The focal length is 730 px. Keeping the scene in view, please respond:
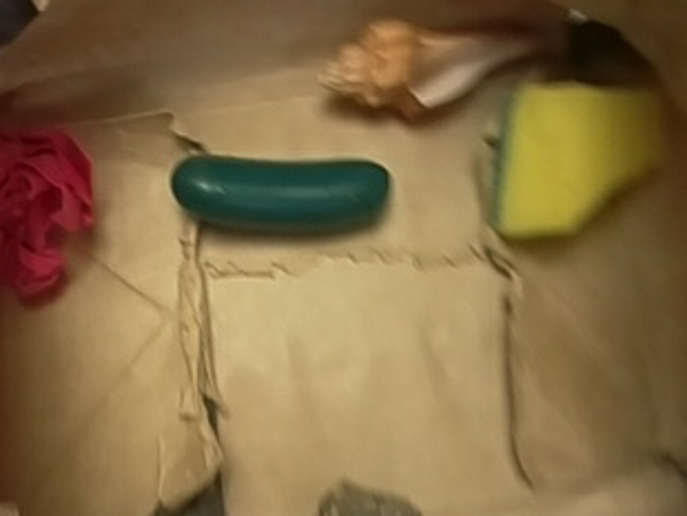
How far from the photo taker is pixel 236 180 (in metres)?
0.243

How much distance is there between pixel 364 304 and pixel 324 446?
0.051 meters

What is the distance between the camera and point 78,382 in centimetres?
24.0

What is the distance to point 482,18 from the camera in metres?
0.284

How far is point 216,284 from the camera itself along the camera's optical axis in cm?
25.5

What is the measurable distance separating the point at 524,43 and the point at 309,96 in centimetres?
7.9

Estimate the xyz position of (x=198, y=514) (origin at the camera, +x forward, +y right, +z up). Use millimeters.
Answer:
(229, -46, -84)

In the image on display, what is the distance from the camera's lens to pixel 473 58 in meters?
0.277

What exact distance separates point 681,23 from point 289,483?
0.569ft

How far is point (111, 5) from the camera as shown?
0.817 ft

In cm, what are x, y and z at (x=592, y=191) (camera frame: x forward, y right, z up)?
(24.8, 7.8, 2.1)

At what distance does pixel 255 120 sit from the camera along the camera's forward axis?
274mm

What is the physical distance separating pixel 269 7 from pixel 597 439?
188mm

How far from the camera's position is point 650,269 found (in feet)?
0.904

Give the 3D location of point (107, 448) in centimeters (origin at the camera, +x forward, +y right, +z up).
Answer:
(23.5, -7.9, -6.4)

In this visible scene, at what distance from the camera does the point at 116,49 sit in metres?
0.262

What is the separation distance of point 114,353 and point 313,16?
0.456 feet
